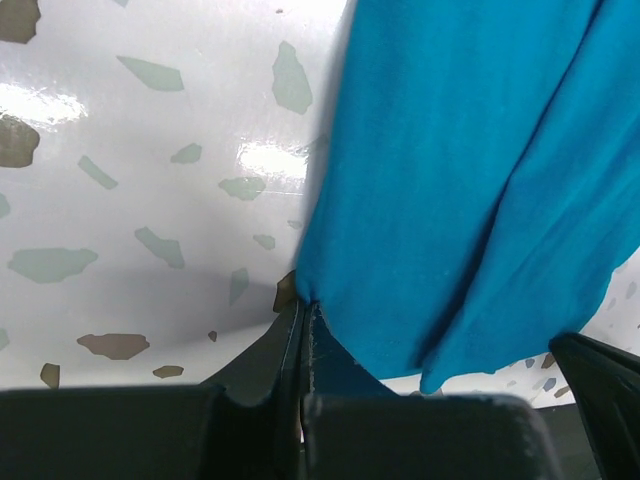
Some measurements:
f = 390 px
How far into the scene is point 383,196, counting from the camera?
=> 5.4 inches
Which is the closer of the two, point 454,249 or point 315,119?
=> point 315,119
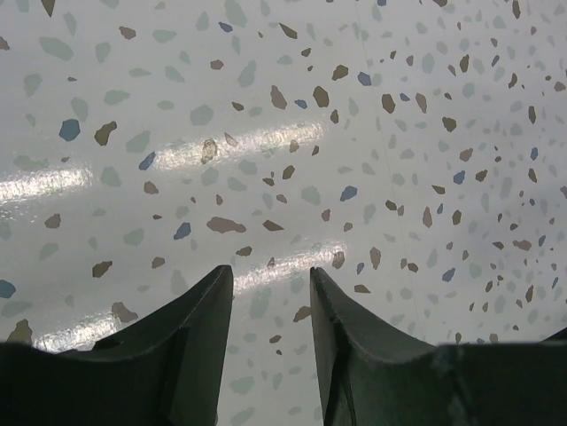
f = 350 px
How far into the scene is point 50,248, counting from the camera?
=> 9.2 inches
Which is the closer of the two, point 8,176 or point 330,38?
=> point 8,176
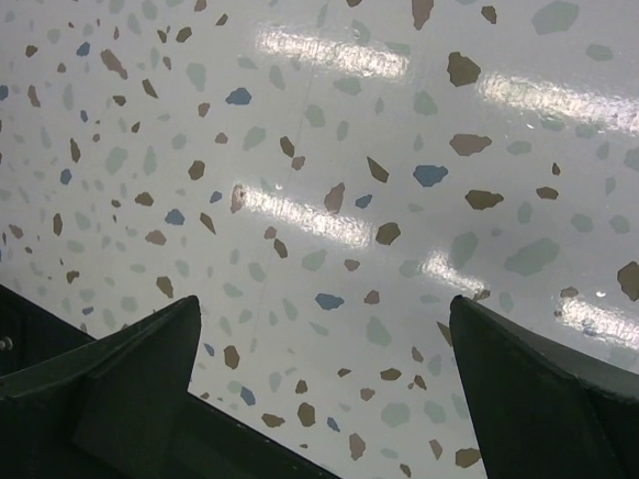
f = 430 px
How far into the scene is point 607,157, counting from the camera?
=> 8.1 inches
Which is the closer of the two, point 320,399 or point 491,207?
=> point 491,207
